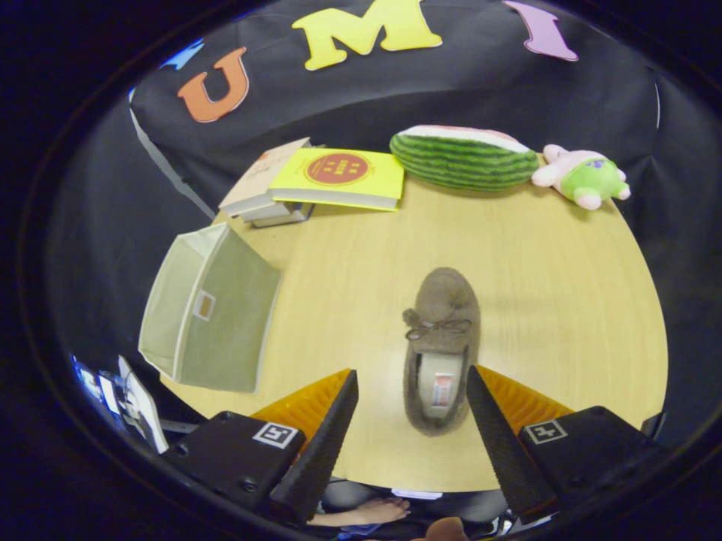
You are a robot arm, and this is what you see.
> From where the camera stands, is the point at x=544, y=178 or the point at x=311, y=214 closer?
The point at x=544, y=178.
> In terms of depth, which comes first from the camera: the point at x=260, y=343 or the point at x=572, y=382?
The point at x=572, y=382.
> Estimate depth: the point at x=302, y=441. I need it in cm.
7.1 cm.
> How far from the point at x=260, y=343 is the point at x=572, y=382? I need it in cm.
48.7 cm.
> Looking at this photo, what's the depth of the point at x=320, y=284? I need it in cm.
42.9 cm.
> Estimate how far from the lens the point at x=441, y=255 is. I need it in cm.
38.4 cm.
